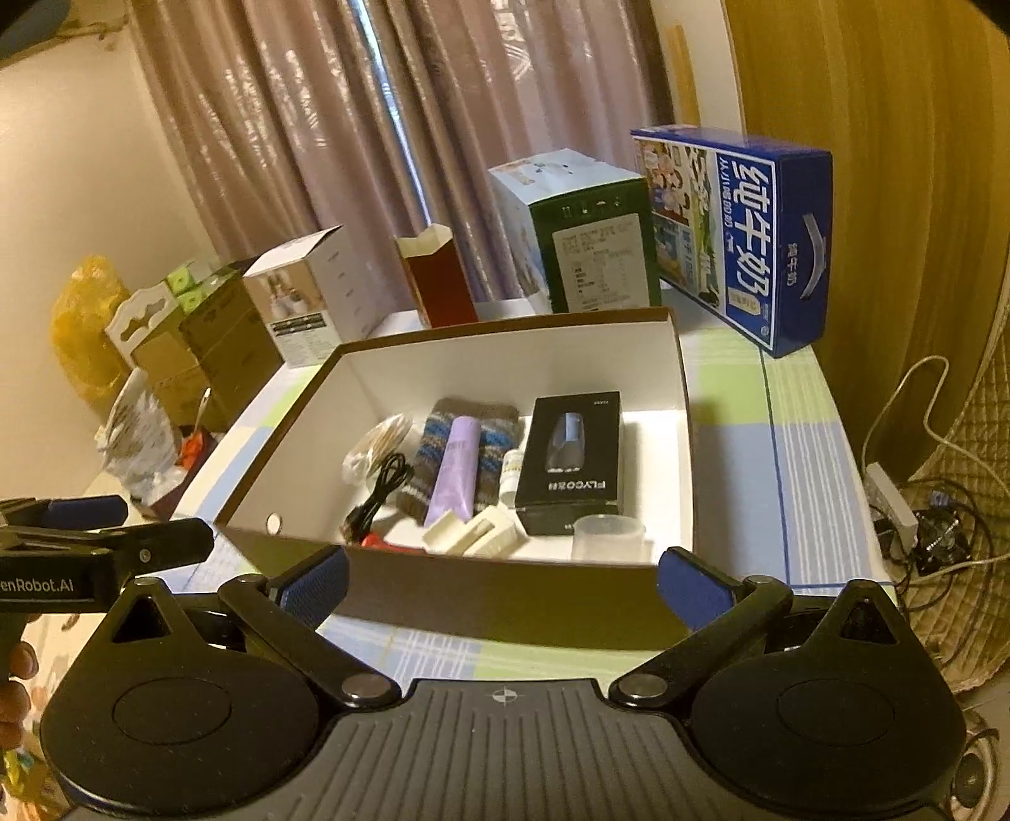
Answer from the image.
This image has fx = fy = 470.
Tell me the width of the black shaver box located at (569, 477) in the real world. (in inches)
=> approx. 3.2 inches
need distance the power strip located at (882, 494) to the black shaver box located at (569, 477)
(in inches)
=> approx. 21.4 inches
How far do you reckon the brown box located at (222, 346) is from the purple tube located at (454, 491)? (in inches)
=> approx. 43.8 inches
Can you tell me which is farther away, the purple tube or the brown box located at (222, 346)?
=> the brown box
Tell me the distance between the camera and the black shaver box located at (569, 477). (in inches)
=> approx. 14.1 inches
